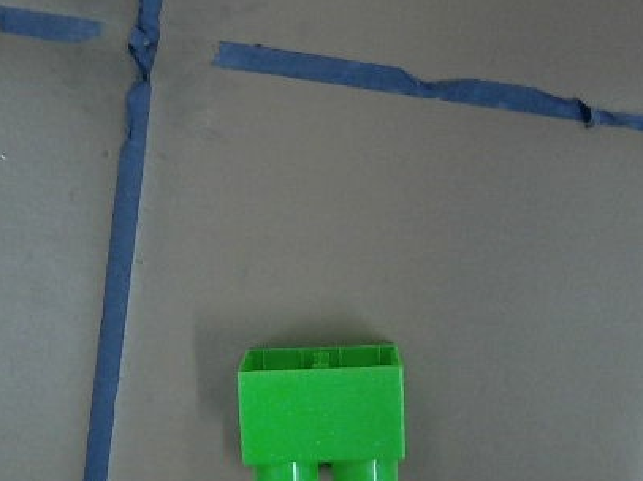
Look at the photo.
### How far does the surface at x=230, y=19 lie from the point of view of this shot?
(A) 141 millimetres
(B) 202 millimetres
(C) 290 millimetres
C

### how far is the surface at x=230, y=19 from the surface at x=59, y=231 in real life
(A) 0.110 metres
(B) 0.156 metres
A

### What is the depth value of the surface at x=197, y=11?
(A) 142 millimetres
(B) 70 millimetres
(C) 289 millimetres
C

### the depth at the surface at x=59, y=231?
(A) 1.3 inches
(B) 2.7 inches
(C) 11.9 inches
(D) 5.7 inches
C

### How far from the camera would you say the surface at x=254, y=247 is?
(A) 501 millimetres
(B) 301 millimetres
B

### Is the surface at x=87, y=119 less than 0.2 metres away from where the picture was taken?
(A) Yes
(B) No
B

